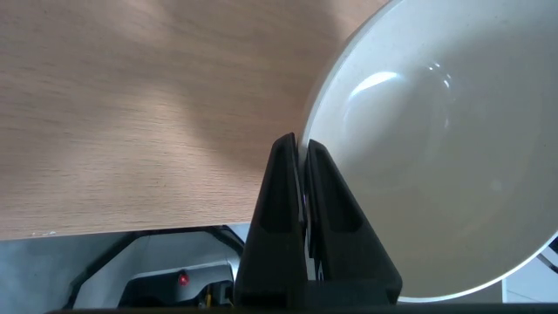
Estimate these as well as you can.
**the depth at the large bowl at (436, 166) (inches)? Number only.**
7.7

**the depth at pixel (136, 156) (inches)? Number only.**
5.7

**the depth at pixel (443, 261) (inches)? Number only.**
7.1

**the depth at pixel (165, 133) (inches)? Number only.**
6.0

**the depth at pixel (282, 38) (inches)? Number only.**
7.7

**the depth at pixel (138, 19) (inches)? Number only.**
5.7

